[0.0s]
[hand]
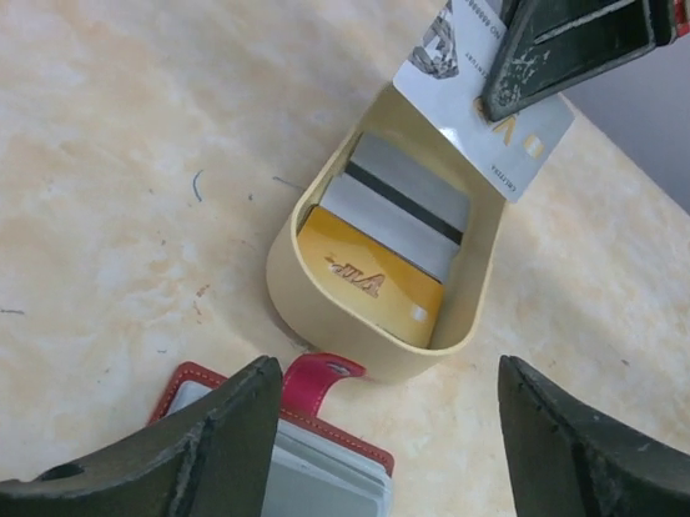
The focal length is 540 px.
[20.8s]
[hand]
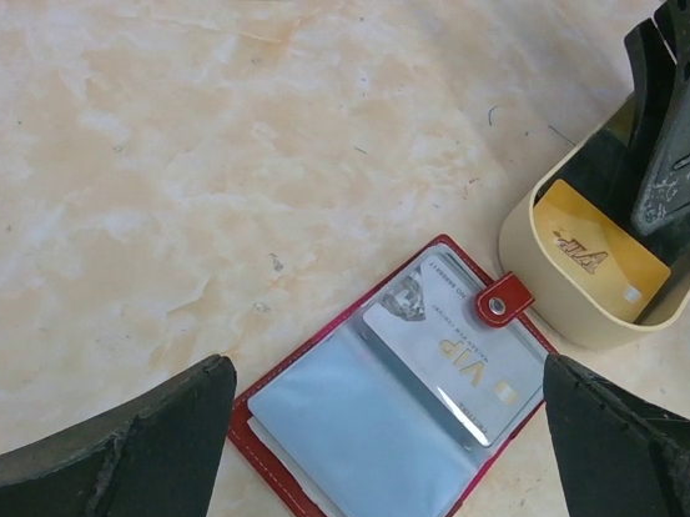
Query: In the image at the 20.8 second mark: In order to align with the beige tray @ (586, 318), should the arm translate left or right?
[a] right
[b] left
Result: a
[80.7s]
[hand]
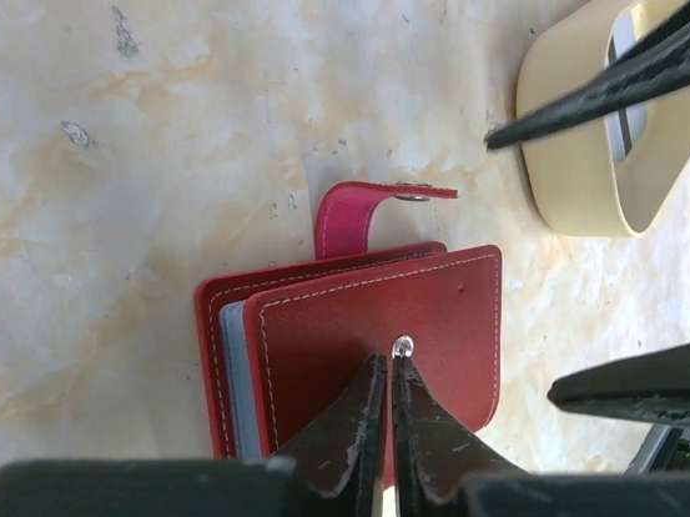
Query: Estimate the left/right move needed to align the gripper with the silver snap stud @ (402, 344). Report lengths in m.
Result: Right by 0.004 meters.
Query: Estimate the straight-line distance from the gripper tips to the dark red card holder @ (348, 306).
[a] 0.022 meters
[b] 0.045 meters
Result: a
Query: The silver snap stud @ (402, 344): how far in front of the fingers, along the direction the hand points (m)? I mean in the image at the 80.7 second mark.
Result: 0.010 meters.
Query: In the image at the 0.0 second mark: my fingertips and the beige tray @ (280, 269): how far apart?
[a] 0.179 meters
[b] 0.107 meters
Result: b
